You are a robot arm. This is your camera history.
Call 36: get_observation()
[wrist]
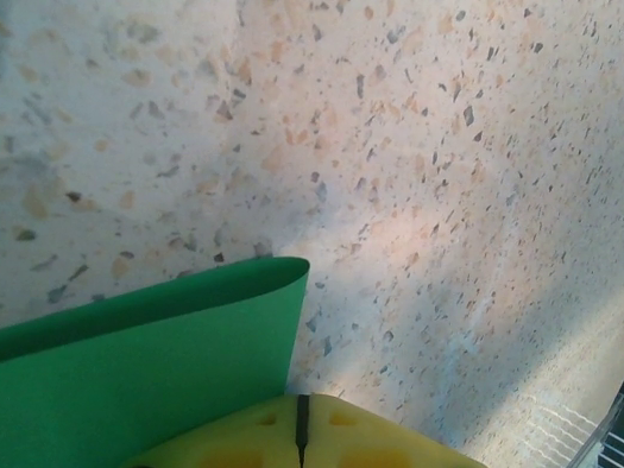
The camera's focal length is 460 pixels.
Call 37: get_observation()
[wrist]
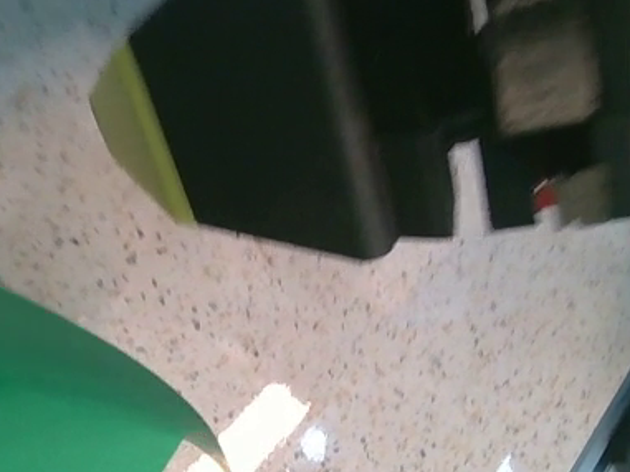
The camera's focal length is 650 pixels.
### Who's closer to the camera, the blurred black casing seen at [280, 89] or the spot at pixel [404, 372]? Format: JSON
{"result": "blurred black casing seen at [280, 89]"}

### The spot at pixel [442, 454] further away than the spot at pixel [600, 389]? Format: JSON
{"result": false}

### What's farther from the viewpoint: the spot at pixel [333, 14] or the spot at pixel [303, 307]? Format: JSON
{"result": "spot at pixel [303, 307]"}

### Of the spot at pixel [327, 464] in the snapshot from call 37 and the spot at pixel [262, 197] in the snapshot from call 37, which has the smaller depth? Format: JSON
{"result": "spot at pixel [262, 197] in the snapshot from call 37"}

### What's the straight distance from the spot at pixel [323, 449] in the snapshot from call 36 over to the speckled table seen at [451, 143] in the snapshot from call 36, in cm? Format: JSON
{"result_cm": 6.5}

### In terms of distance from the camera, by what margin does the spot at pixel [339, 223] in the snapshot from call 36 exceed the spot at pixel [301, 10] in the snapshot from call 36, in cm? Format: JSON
{"result_cm": 2.1}

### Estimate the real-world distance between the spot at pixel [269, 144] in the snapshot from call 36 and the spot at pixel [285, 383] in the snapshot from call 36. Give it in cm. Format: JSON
{"result_cm": 4.4}

